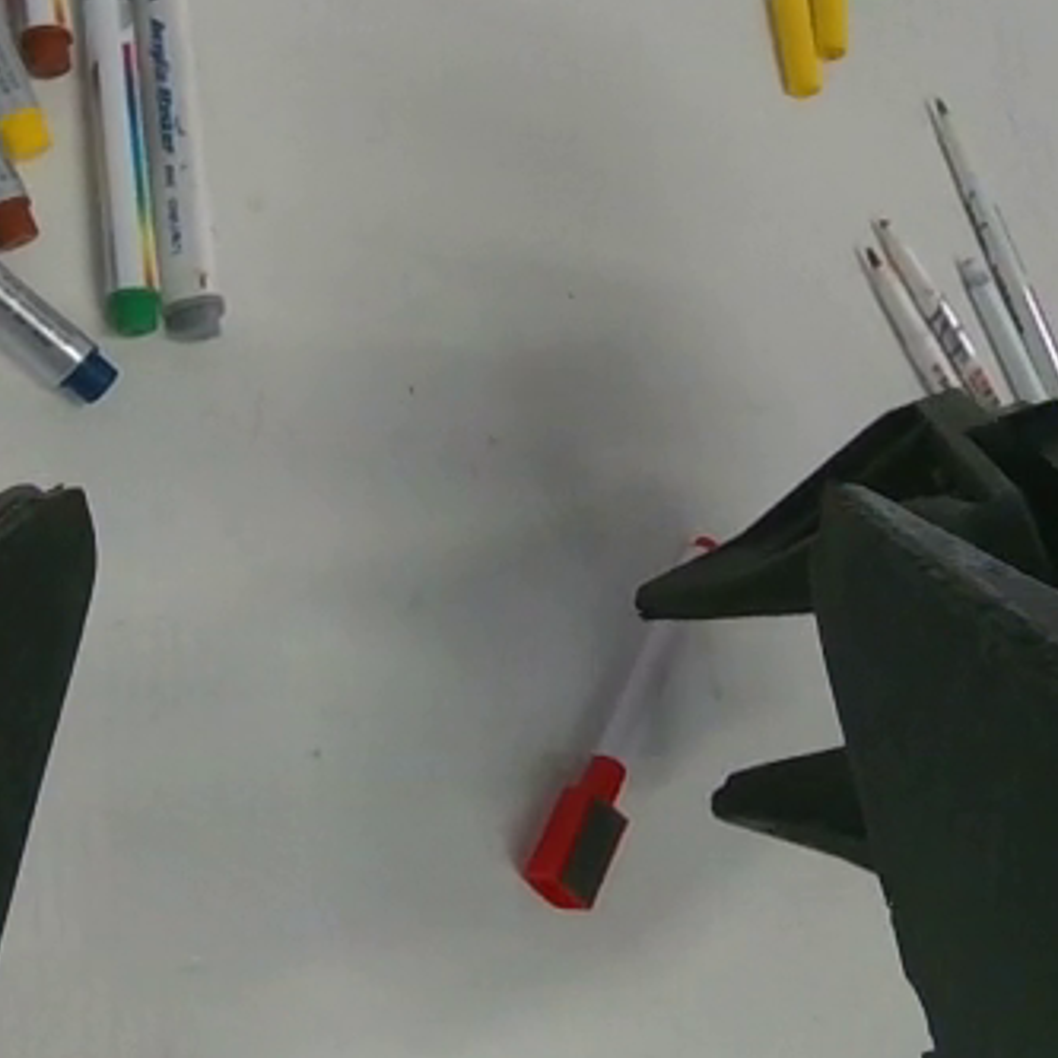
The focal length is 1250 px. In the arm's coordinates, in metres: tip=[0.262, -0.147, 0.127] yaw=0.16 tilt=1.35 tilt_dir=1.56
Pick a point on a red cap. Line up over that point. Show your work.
Red cap: pixel (586, 824)
Going straight down, the gripper lands at: (77, 648)
Gap right in the picture ~ 0.116 m
Gap up in the picture ~ -0.026 m
Picture right, in the arm's axes = (cos(yaw), sin(yaw)) = (cos(0.16), sin(0.16)) = (0.987, 0.159)
Picture up, in the arm's axes = (-sin(yaw), cos(yaw)) = (-0.159, 0.987)
Move = gap right * picture right + gap up * picture up = 0.116 * (0.987, 0.159) + (-0.026) * (-0.159, 0.987) = (0.119, -0.007) m
New position = tip + move = (0.262, -0.147) + (0.119, -0.007) = (0.381, -0.154) m
Length of the move = sqrt(0.119**2 + (-0.007)**2) = 0.119 m
Already lined up (within 0.02 m)? 0.119 >= 0.02, so no
